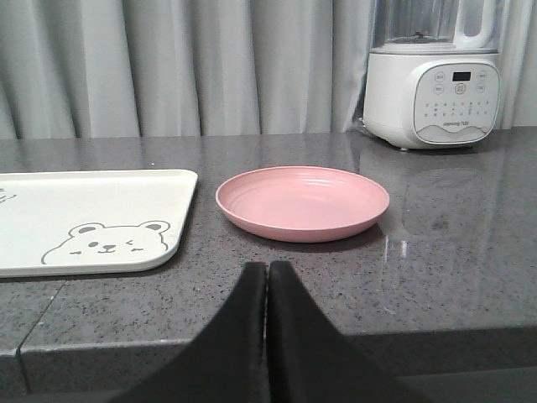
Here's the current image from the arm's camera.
Relative to where the hand is now, is the tray at (88,222) left or right?

left

Before grasping the pink plate, should you move the gripper right?

yep

Tell me whether the jaws would still fall short of the pink plate once pushed 56 cm along their axis.

nope

